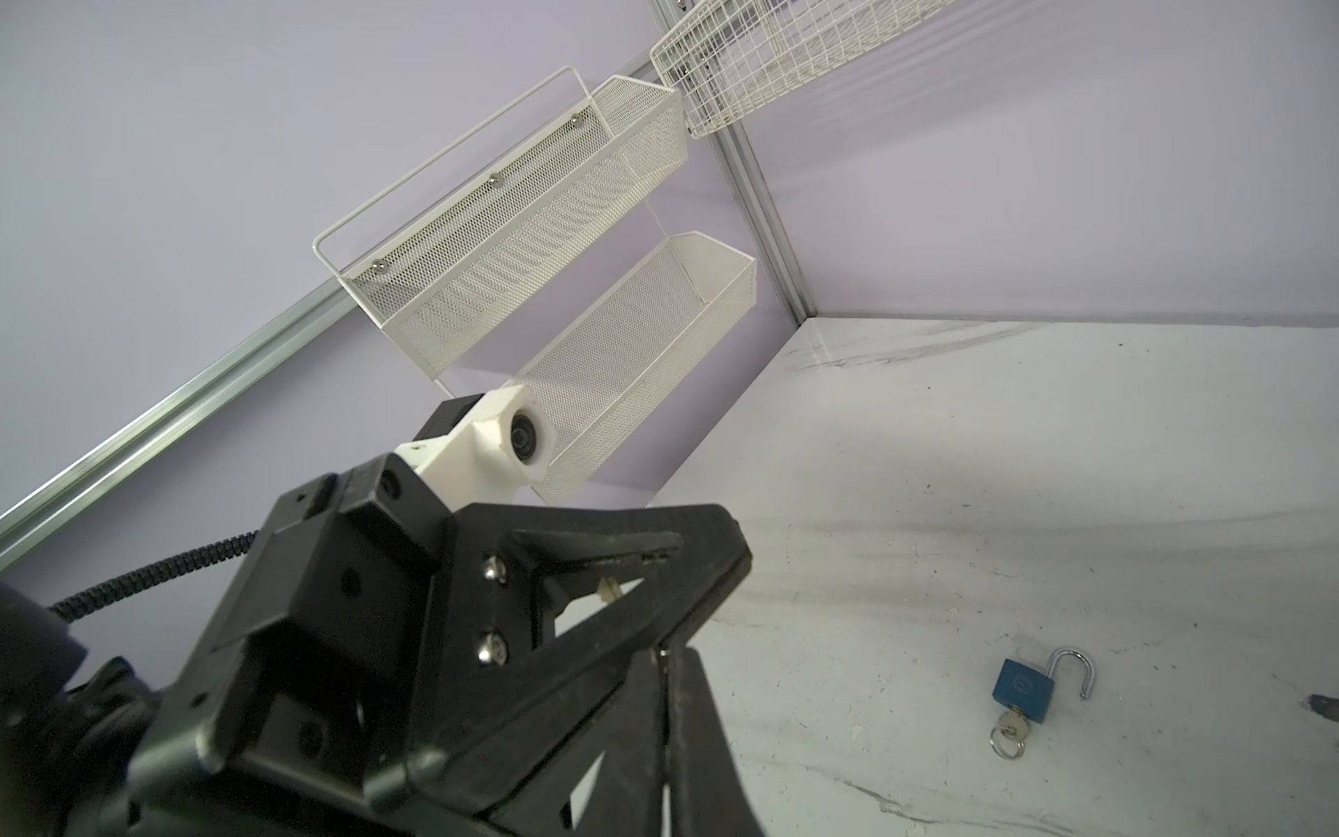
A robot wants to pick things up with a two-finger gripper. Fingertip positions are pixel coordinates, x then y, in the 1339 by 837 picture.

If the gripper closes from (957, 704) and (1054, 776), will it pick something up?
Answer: No

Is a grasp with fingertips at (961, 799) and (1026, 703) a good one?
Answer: No

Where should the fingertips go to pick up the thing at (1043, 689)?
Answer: [[1012, 732], [1037, 655]]

